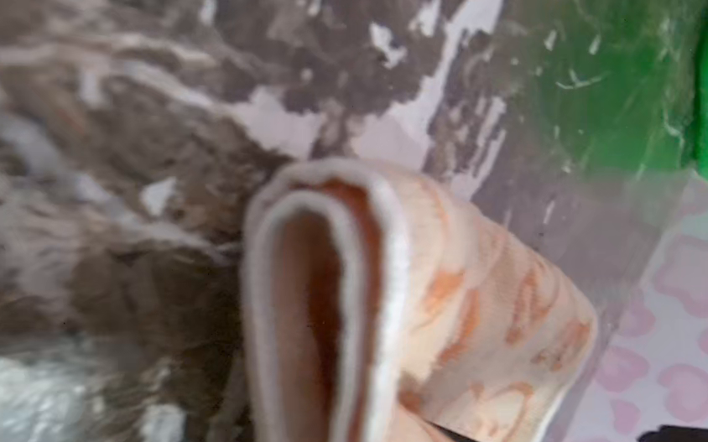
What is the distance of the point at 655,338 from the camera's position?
768 millimetres

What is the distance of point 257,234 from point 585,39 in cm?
19.4

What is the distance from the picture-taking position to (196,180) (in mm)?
95

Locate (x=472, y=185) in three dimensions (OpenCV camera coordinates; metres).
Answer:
(0.036, -0.010, 0.205)

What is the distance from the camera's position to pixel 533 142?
0.796 ft

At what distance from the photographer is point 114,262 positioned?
0.276 feet

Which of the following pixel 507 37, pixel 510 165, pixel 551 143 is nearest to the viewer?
pixel 507 37

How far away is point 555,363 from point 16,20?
0.793ft

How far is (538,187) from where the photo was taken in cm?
26.9

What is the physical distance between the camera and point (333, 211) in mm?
95

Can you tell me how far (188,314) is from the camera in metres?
0.103

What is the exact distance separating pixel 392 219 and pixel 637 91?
298 millimetres

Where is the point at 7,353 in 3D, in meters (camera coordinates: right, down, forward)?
(-0.050, 0.018, 0.071)

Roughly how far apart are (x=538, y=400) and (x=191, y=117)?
217 millimetres

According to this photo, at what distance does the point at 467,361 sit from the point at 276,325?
0.370ft

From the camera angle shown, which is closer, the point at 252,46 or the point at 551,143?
the point at 252,46

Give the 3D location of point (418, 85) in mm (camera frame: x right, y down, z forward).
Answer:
(13, -30, 152)

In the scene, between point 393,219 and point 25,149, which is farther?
point 393,219

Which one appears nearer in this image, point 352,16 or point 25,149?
point 25,149

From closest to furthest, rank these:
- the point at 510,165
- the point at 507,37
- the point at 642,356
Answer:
the point at 507,37 → the point at 510,165 → the point at 642,356

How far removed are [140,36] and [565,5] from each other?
0.175 metres

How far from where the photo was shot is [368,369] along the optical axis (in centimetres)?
9.7

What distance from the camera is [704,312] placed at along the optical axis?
756mm
